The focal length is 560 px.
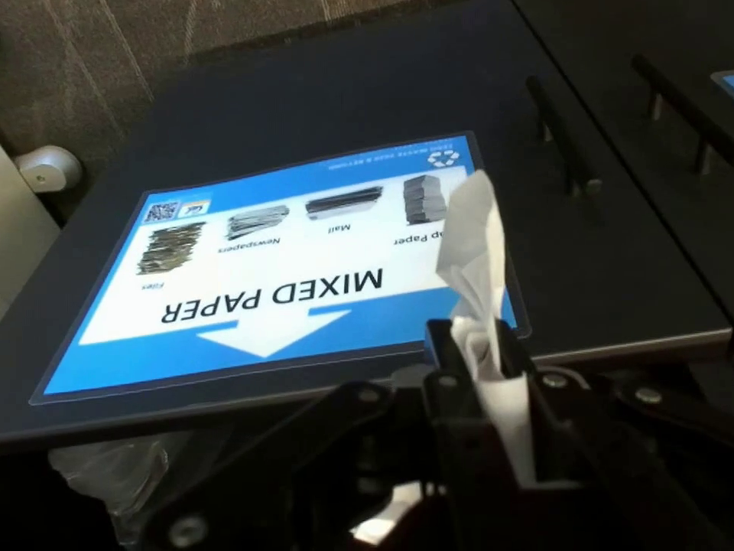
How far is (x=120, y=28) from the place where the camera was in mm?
770

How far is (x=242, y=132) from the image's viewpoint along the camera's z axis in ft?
1.804

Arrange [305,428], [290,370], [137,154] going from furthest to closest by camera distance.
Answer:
1. [137,154]
2. [290,370]
3. [305,428]

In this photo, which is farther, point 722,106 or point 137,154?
point 137,154

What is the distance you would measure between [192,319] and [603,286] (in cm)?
24.3

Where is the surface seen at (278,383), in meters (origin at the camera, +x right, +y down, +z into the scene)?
(-0.047, 0.058, 0.297)

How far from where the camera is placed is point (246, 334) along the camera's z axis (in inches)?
13.06

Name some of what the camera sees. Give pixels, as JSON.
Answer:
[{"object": "crumpled white paper", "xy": [473, 268]}]

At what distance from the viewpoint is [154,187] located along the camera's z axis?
1.656ft

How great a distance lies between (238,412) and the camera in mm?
300

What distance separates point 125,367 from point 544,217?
0.886 feet

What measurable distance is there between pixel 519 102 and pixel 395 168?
12.3 centimetres

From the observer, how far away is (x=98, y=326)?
1.218 ft

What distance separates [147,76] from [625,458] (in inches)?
34.13

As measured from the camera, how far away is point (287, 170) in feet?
1.547

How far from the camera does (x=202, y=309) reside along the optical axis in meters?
0.360

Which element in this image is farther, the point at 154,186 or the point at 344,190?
the point at 154,186

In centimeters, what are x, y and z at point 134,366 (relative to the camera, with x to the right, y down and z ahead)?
(-13.9, 5.5, 33.4)
